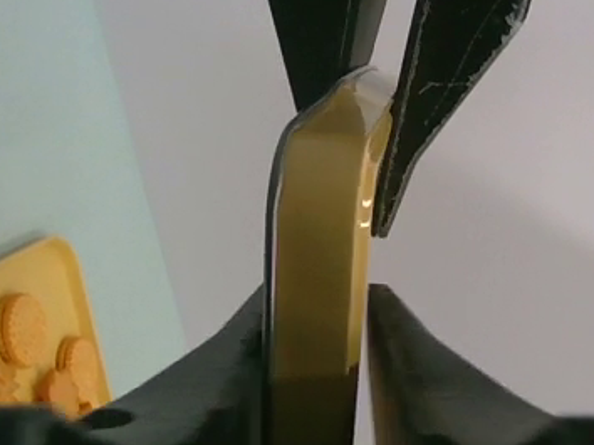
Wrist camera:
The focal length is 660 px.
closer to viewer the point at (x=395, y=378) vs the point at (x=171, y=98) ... The point at (x=395, y=378).
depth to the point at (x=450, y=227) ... 72.7 cm.
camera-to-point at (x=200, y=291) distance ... 78.5 cm.
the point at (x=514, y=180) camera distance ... 70.4 cm.
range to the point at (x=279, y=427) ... 9.3 cm.
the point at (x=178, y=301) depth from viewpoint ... 79.0 cm.
